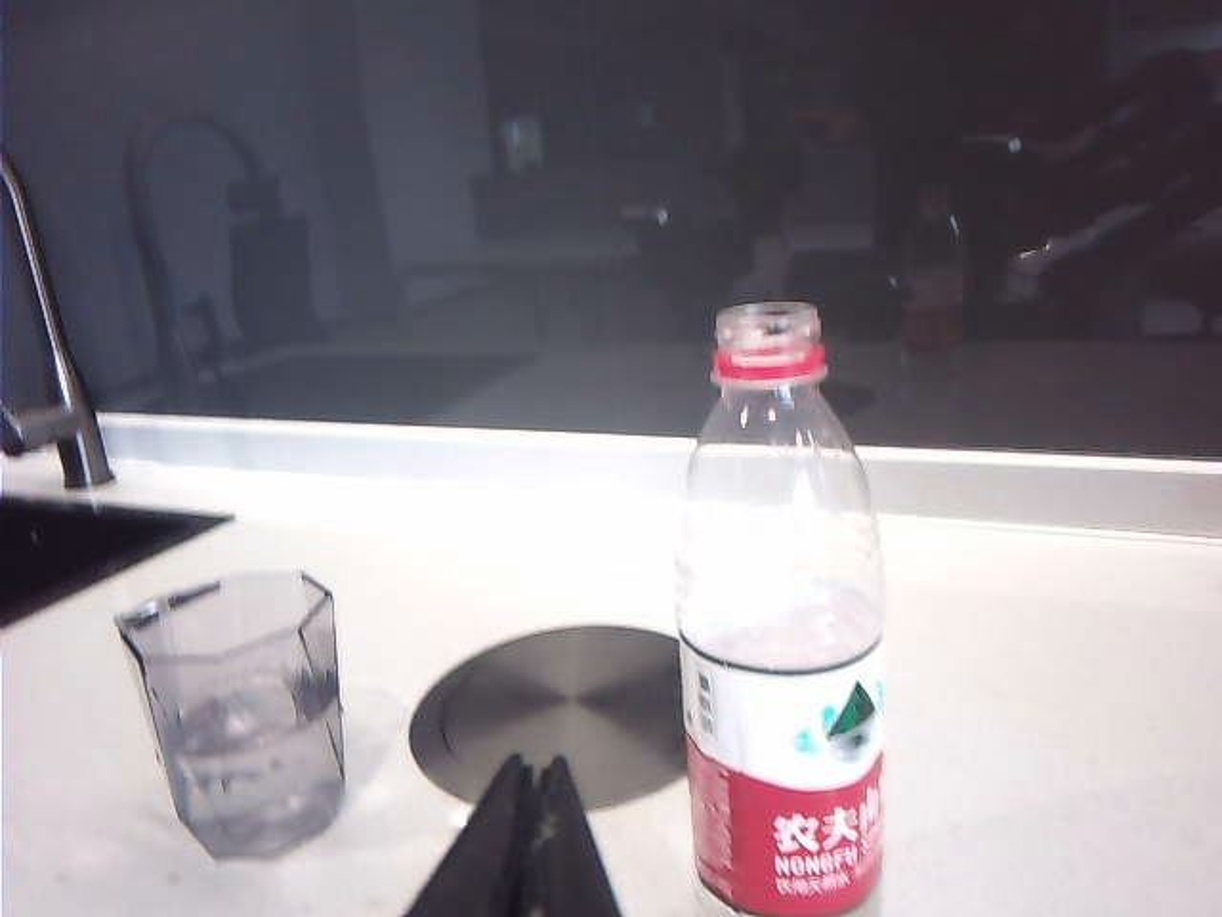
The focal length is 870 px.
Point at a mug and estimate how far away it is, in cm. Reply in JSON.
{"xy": [239, 709], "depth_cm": 33.9}
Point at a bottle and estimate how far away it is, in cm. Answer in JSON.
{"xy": [783, 633], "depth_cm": 25.0}
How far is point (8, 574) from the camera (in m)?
0.683
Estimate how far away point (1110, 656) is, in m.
0.481
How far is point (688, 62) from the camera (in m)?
0.651
